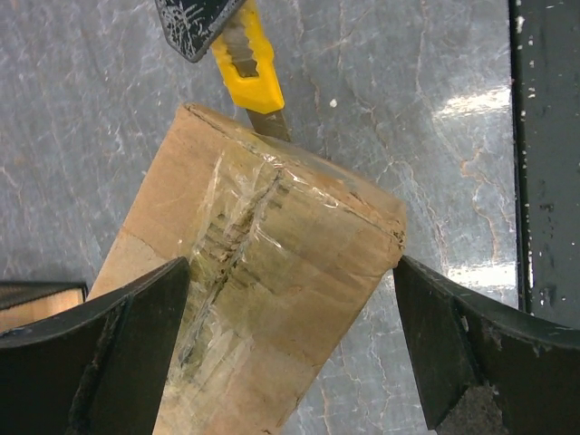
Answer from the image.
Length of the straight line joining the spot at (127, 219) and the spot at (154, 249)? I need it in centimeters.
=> 1.8 centimeters.
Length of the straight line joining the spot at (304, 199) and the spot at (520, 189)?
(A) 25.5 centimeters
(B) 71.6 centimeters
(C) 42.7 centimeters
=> A
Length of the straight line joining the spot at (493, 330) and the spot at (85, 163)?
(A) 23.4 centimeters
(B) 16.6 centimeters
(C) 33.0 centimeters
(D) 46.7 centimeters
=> D
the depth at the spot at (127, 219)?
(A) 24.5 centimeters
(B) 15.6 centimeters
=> B
